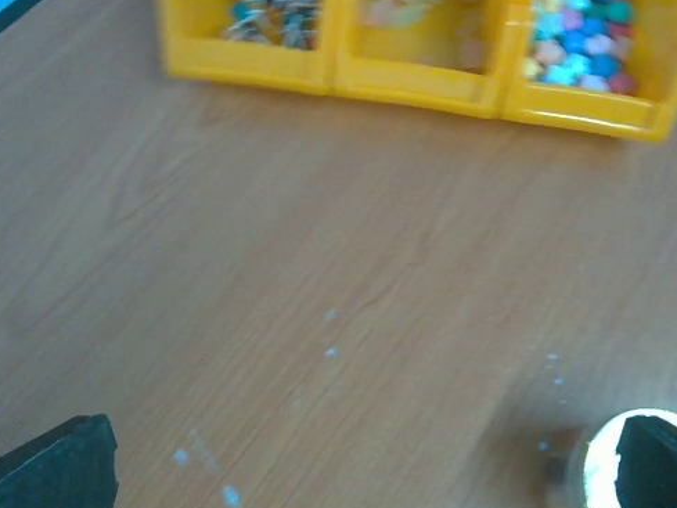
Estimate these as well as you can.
[request] How far from the camera would you say pixel (662,8) is, in cm?
[reply] 38.0 cm
[request] Give me the depth of pixel (103,209). I need it in cm.
[reply] 38.7 cm
[request] Between pixel (427,505) and pixel (64,497), what's closest to the camera?
[reply] pixel (64,497)
[request] Camera distance of pixel (141,507), in cm?
[reply] 31.0 cm
